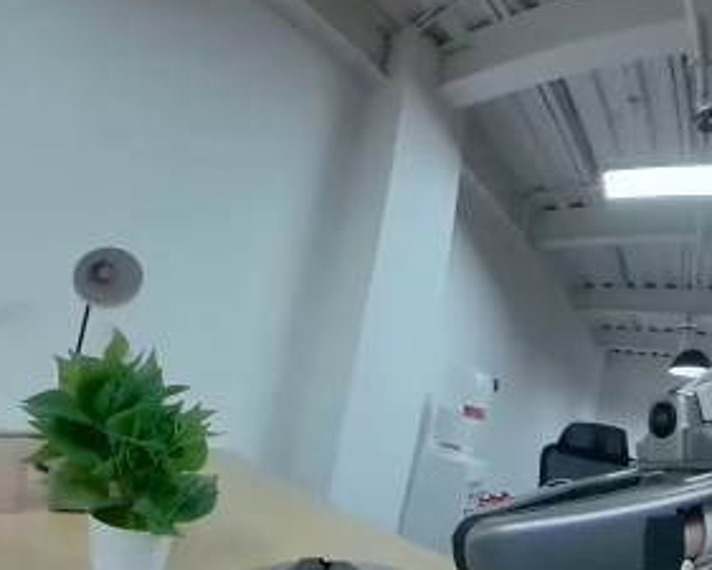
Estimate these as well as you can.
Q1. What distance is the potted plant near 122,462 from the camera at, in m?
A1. 0.291 m.

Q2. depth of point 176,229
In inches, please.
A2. 45.2 in.

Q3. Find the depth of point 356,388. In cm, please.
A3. 136.6 cm.

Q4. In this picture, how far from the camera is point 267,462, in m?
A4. 1.298 m.

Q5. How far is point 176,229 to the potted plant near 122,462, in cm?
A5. 98.6 cm.

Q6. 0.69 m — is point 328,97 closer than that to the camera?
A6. Nope.

